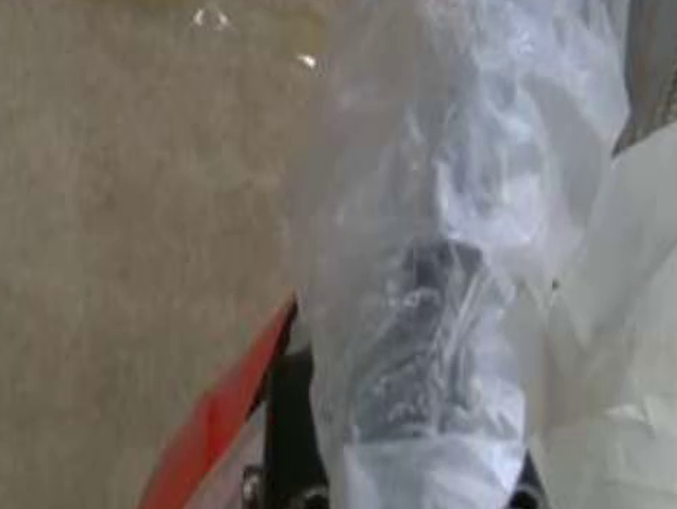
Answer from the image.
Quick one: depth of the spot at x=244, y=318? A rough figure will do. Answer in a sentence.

The estimated depth of the spot at x=244, y=318 from the camera is 60 cm.

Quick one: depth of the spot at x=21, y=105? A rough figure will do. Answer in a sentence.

The estimated depth of the spot at x=21, y=105 from the camera is 59 cm.

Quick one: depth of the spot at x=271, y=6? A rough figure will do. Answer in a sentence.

The estimated depth of the spot at x=271, y=6 from the camera is 80 cm.

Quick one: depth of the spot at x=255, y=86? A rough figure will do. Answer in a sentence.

The estimated depth of the spot at x=255, y=86 from the camera is 73 cm.

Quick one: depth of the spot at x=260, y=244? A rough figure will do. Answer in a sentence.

The estimated depth of the spot at x=260, y=244 from the camera is 64 cm.

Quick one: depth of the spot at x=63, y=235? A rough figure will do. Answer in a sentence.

The estimated depth of the spot at x=63, y=235 from the camera is 56 cm.

